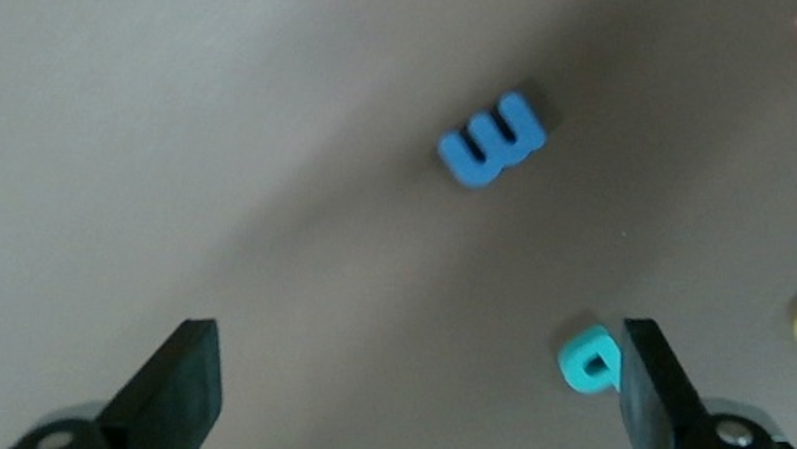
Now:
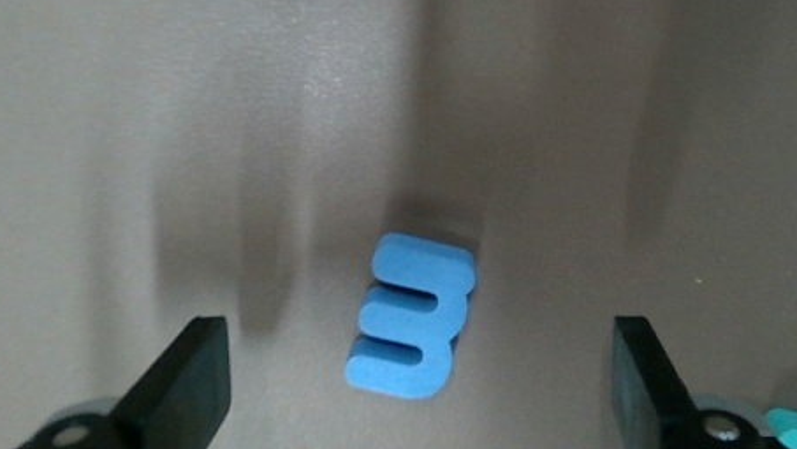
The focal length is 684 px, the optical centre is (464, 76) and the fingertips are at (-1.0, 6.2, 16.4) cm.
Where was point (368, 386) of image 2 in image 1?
[444, 156]
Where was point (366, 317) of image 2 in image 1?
[473, 121]
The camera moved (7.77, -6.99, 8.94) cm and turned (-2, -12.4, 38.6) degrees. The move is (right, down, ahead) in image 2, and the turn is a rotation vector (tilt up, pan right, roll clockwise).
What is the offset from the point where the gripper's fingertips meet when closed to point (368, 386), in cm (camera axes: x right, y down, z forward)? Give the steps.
In image 1: (444, 156)
Lens distortion: small
With the camera's turn undone = (444, 156) rotated by (2, 12.4, -38.6) degrees = (630, 81)
Disparity in y = 81 - 386 = -305 px
Pixels from centre = 81 - 76 = 5 px
Depth = (focal length * move down - pixels from centre * move ahead) / disparity = (684 * (-6.99) - 5 * 8.94) / (-305) = (-4781.16 - 44.7) / (-305) = -4825.86 / (-305) = 15.8 cm
Right of the camera = (x - centre x) * depth / focal length = (368 - 464) * 15.8 / 684 = -2.2 cm
Down from the camera = (y - centre y) * depth / focal length = (386 - 76) * 15.8 / 684 = 7.2 cm
From the fingertips = (right, down, depth) - fingertips = (-2.2, 7.2, 15.8) - (-1.0, 6.2, 16.4) = (-1.2, 1.0, -0.6) cm
Between the fingers? yes
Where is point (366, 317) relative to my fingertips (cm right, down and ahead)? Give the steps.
In image 1: (473, 121)
Lens distortion: small
With the camera's turn undone = (473, 121) rotated by (2, 12.4, -38.6) degrees = (632, 35)
Disparity in y = 35 - 317 = -282 px
Pixels from centre = 35 - 76 = -41 px
Depth = (focal length * move down - pixels from centre * move ahead) / disparity = (684 * (-6.99) - (-41) * 8.94) / (-282) = (-4781.16 - (-366.54)) / (-282) = -4414.62 / (-282) = 15.7 cm
Right of the camera = (x - centre x) * depth / focal length = (366 - 464) * 15.7 / 684 = -2.2 cm
Down from the camera = (y - centre y) * depth / focal length = (317 - 76) * 15.7 / 684 = 5.5 cm
From the fingertips = (right, down, depth) - fingertips = (-2.2, 5.5, 15.7) - (-1.0, 6.2, 16.4) = (-1.2, -0.7, -0.7) cm
Between the fingers? yes
